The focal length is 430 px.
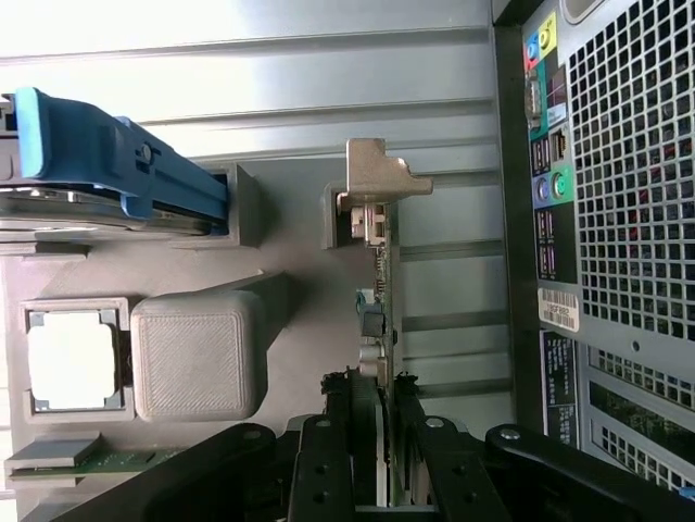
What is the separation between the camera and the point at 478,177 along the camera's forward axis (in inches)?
9.43

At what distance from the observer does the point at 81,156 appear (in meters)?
0.082

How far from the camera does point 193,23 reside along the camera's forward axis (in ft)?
0.768

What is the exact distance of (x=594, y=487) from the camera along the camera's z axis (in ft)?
0.270

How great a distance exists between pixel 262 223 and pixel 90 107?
15.1 centimetres

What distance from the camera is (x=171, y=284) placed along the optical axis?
23.5 cm

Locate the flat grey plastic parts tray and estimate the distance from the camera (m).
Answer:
[305,360], 0.237 m

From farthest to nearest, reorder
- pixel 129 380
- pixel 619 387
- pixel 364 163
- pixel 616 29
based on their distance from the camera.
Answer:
pixel 129 380
pixel 619 387
pixel 616 29
pixel 364 163

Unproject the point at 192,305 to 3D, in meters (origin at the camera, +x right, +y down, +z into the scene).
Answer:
(-0.035, 0.009, 0.097)

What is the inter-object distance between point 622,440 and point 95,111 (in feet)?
0.777

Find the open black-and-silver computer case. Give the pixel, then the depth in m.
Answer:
[630, 163], 0.153 m

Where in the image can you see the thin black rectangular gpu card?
(380, 283)

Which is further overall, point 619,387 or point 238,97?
point 238,97

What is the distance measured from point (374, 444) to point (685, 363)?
0.328 feet

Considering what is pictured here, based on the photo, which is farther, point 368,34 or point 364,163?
point 368,34

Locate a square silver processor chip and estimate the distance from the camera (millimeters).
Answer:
(71, 360), 218 millimeters

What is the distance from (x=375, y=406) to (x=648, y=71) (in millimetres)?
140

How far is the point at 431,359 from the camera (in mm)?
244

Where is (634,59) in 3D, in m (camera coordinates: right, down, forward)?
(0.098, -0.070, 0.143)

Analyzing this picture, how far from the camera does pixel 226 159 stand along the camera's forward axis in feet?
0.781

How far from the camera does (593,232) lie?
0.583 feet
